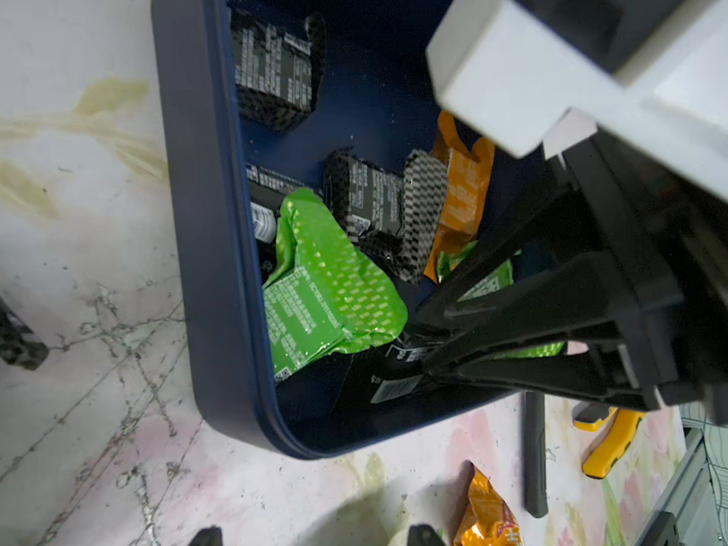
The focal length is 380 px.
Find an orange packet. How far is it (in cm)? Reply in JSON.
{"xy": [469, 163], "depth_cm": 22.7}
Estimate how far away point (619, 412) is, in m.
0.380
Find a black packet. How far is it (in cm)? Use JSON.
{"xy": [279, 60], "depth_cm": 16.1}
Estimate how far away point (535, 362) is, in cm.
15.6
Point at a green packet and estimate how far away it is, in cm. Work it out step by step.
Position in the image: (336, 308)
Edges: (288, 196), (344, 352)
Apparent size = sqrt((344 - 288)^2 + (352 - 196)^2) = 166 px
Real size: about 6.2 cm
Distance from the camera = focal length * real size / apparent size = 380 * 6.2 / 166 = 14.2 cm
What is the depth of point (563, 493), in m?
0.311
